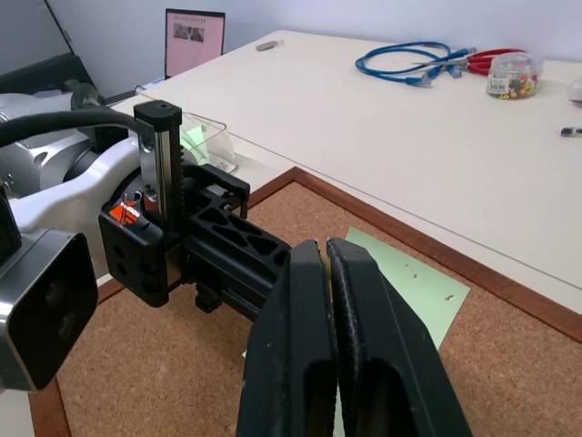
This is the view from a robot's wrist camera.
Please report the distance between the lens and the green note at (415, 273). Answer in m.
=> I'd estimate 0.262 metres.
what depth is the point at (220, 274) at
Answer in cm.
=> Its depth is about 14.1 centimetres.
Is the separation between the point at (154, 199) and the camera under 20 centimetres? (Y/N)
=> Y
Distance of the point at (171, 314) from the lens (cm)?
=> Depth: 27.3 centimetres.
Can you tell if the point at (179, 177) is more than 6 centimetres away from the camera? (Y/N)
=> Y
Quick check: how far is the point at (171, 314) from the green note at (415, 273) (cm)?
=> I'd say 18.6 centimetres.
